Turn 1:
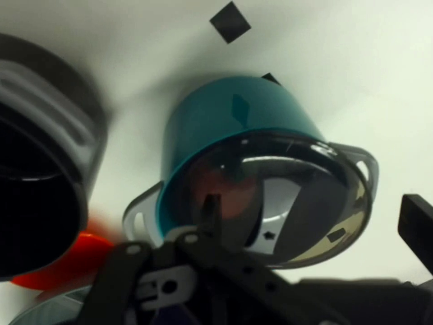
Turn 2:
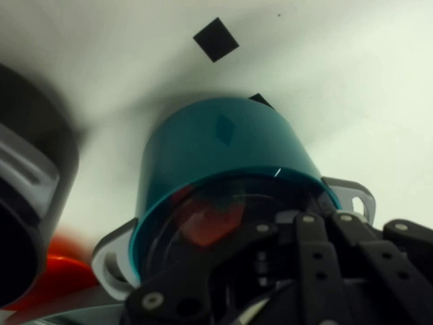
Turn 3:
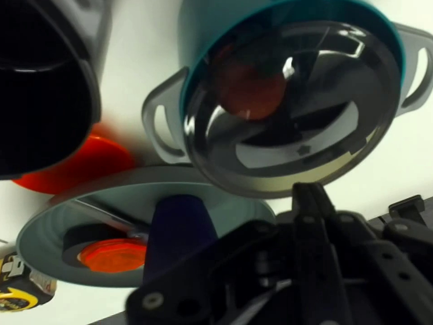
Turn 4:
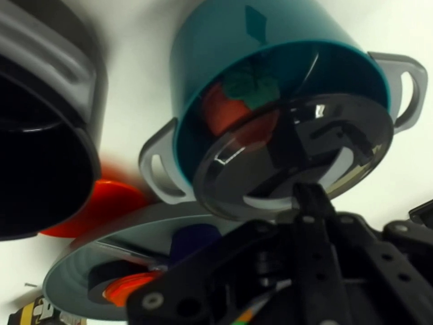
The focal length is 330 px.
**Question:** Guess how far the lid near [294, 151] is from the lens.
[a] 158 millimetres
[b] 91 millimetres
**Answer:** [a] 158 millimetres

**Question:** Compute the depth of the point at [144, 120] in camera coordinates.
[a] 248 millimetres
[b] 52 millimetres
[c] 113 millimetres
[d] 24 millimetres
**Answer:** [a] 248 millimetres

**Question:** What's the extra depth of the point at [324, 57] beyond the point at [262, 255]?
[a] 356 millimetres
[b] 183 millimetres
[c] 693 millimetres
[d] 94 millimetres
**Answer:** [d] 94 millimetres

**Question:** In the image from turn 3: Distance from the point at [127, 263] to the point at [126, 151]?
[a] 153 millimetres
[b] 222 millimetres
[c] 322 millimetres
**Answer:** [a] 153 millimetres

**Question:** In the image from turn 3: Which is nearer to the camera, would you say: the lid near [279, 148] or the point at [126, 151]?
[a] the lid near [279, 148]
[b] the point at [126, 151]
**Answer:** [a] the lid near [279, 148]

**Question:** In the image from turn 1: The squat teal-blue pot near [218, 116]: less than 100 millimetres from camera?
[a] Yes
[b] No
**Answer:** [b] No

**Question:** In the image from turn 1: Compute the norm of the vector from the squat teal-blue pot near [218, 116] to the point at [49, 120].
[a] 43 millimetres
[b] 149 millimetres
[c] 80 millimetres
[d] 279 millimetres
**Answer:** [c] 80 millimetres

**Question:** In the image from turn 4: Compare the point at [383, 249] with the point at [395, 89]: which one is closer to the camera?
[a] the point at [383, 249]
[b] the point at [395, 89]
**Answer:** [a] the point at [383, 249]

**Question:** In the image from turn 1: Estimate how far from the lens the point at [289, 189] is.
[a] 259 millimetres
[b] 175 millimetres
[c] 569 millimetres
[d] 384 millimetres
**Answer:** [b] 175 millimetres

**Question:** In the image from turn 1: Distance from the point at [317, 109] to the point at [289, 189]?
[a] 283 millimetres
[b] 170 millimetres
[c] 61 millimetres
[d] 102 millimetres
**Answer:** [d] 102 millimetres

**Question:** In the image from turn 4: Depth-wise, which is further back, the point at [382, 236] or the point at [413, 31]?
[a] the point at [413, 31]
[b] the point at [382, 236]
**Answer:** [a] the point at [413, 31]

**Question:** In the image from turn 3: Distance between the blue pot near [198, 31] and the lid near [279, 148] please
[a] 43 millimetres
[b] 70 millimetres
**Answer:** [b] 70 millimetres

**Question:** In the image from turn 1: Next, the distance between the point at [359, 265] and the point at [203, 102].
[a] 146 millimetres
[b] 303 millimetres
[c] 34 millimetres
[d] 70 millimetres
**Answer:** [b] 303 millimetres

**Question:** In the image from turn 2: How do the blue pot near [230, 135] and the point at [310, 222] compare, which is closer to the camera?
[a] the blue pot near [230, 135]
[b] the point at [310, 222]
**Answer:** [b] the point at [310, 222]

